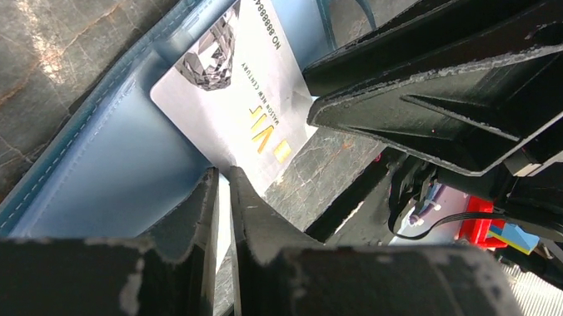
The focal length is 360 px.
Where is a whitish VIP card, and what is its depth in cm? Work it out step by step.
Location: (231, 94)
Endpoints: (198, 148), (292, 53)
Size in the image = √((292 − 198)² + (148 − 53)²) = 134 px
Actual size ≈ 5.4 cm
Distance = focal length × actual size / size in the image = 360 × 5.4 / 134 = 14.5 cm
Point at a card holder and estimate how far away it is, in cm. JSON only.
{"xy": [117, 169], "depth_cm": 11.8}
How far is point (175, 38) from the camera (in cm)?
11.4
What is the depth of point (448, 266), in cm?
3.2
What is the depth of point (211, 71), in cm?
12.3
